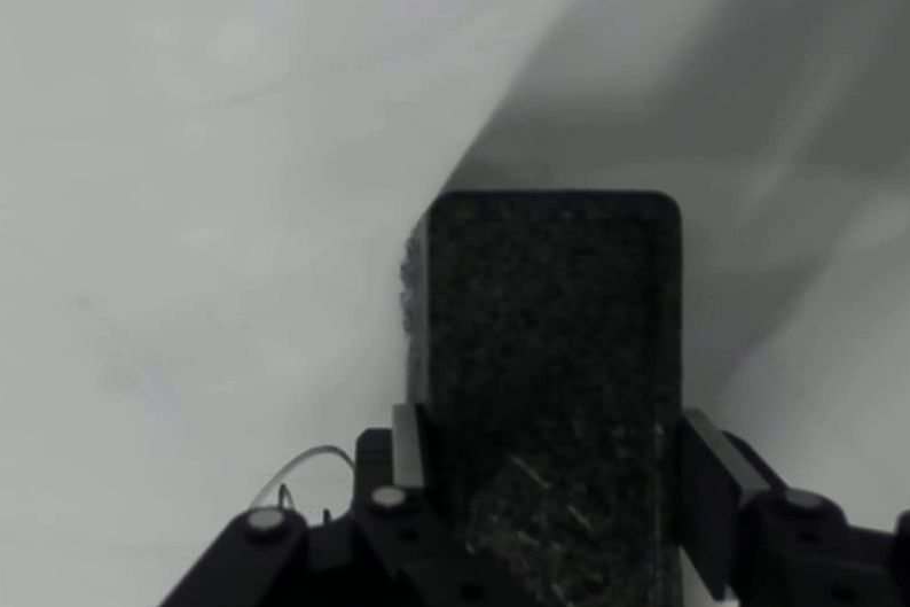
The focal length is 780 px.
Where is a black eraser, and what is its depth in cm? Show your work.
Pixel: (556, 289)
Edges: (423, 411), (678, 411)
Size in the image = 678 - 423 = 255 px
Real size ≈ 5.0 cm
Distance from the camera = focal length · real size / size in the image = 780 · 5.0 / 255 = 15.3 cm
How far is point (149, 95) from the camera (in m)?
0.176
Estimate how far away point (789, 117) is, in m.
0.198
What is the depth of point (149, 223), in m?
0.175
